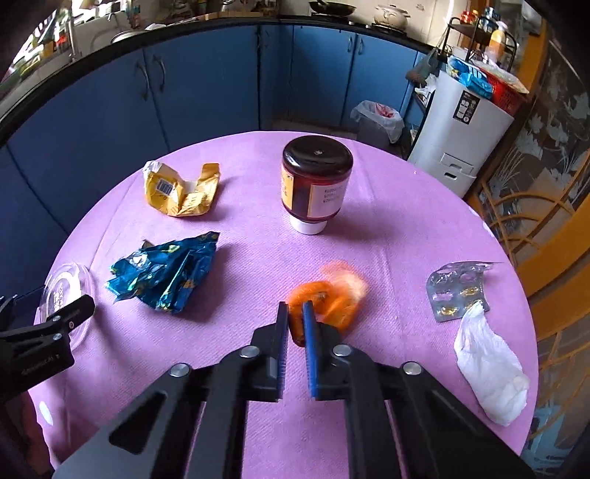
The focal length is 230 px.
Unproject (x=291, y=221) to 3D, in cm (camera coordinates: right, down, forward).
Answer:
(-0.3, -2.2, 17.6)

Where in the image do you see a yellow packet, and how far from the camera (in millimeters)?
(177,192), 172 millimeters

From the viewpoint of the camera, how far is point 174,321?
0.13 metres

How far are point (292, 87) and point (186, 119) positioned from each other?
97.8 cm

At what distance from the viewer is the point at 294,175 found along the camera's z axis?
125 millimetres

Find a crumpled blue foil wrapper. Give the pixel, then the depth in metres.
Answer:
(166, 276), 0.123 metres

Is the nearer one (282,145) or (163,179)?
(163,179)

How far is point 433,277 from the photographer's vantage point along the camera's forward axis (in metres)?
0.15

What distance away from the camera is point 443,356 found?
0.414ft

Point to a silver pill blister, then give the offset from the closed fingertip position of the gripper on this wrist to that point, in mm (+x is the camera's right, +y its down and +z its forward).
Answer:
(457,287), offset (135, -5, 23)

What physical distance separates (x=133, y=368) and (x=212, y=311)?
7.5 cm

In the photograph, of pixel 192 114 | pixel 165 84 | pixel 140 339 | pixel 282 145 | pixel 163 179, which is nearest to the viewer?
pixel 140 339

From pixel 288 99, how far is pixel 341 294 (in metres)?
1.56

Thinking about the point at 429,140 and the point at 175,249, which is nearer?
the point at 175,249

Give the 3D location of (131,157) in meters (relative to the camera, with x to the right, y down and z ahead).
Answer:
(-0.394, -0.222, 0.405)

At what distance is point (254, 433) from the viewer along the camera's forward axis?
9.9cm

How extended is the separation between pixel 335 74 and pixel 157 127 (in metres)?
1.14

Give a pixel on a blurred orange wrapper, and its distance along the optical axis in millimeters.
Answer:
(332, 295), 141 millimeters

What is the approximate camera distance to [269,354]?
0.08m

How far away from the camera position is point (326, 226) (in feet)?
0.59

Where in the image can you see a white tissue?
(487, 372)

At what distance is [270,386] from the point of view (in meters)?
0.07

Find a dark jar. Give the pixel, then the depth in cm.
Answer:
(315, 181), 12.1 cm
